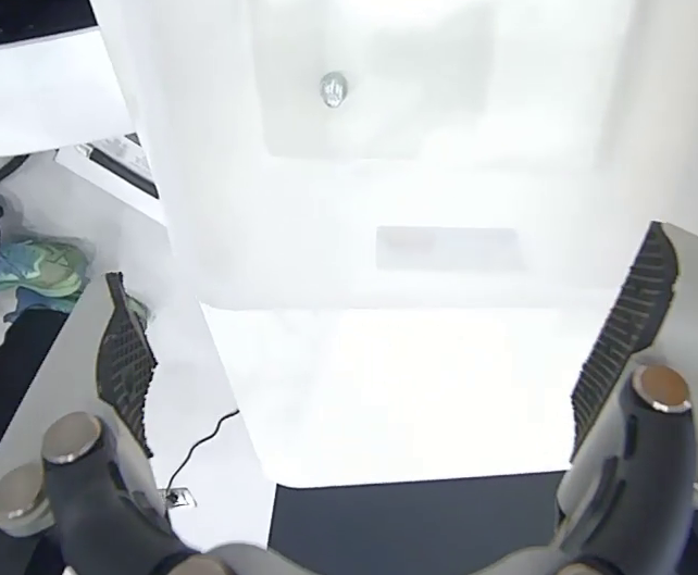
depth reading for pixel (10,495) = 83 mm
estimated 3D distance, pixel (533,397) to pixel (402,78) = 252 mm
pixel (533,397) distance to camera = 375 mm
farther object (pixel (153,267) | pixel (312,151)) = Pixel (153,267)
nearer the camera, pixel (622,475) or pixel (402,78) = Pixel (622,475)
